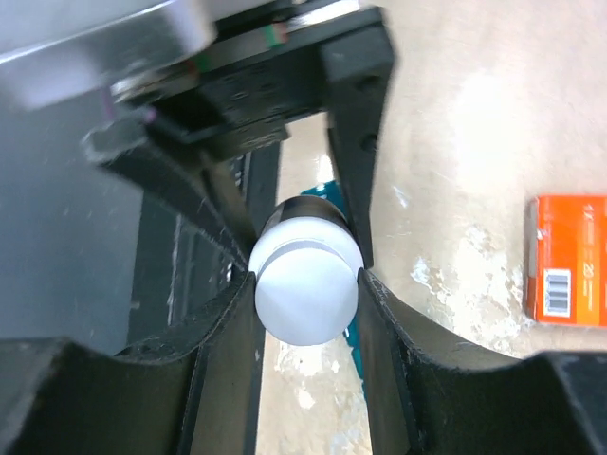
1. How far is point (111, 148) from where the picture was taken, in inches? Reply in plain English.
The estimated depth of point (111, 148) from the camera is 4.4 in.
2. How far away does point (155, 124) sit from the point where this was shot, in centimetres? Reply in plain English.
The distance from the camera to point (155, 124) is 12.3 cm.
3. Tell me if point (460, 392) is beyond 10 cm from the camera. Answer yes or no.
No.
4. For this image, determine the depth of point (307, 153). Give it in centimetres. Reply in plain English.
Point (307, 153) is at a depth of 36.3 cm.
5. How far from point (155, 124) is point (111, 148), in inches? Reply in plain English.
Point (111, 148) and point (155, 124) are 0.7 in apart.
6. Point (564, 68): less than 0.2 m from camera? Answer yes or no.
No.
